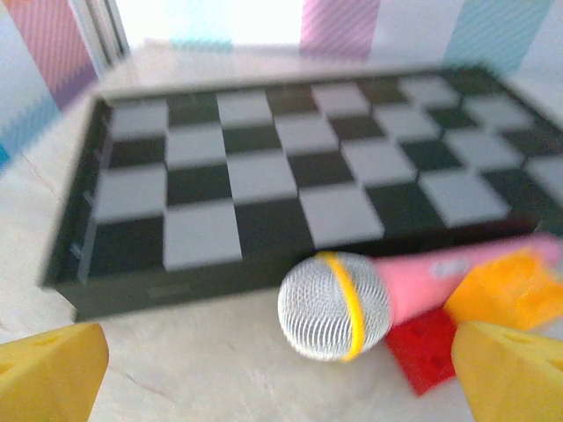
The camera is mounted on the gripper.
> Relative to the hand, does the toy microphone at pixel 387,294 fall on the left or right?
right
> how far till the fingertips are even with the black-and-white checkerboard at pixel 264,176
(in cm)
about 14 centimetres
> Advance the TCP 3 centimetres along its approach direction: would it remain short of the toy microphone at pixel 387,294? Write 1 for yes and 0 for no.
1
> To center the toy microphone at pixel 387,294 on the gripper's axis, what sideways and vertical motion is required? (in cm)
right: 5 centimetres, down: 4 centimetres
